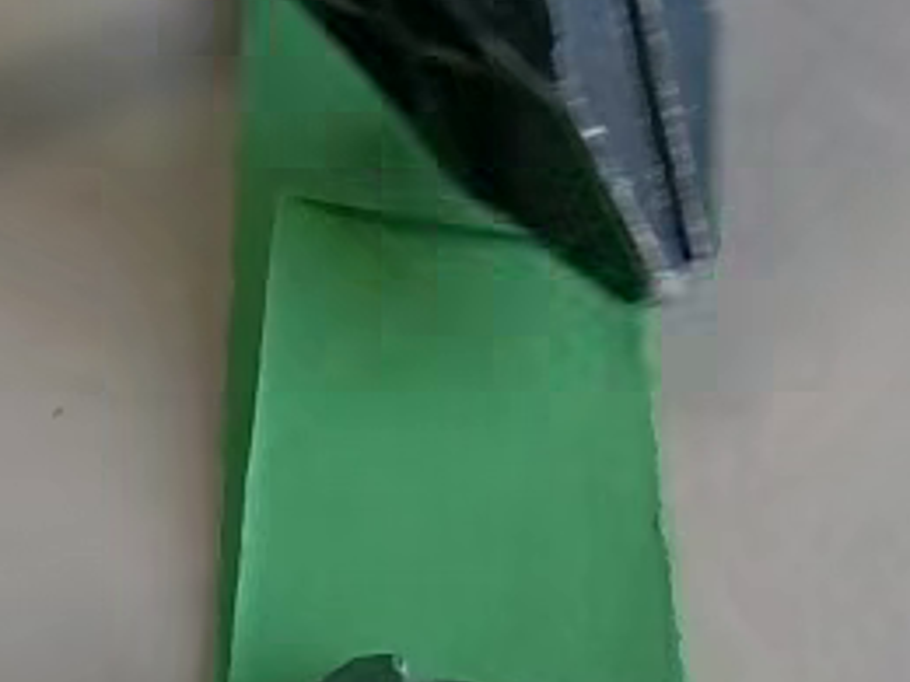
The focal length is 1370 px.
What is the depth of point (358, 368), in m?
0.12
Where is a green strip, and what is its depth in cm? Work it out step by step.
Pixel: (439, 393)
Endpoints: (229, 423), (655, 443)
Size in pixels = √((655 − 229)² + (443 − 423)²) = 426 px
Physical size ≈ 3.8 cm
Depth = focal length × physical size / size in pixels = 1370 × 3.8 / 426 = 12.2 cm
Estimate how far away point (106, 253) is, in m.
0.13
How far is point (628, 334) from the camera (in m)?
0.13
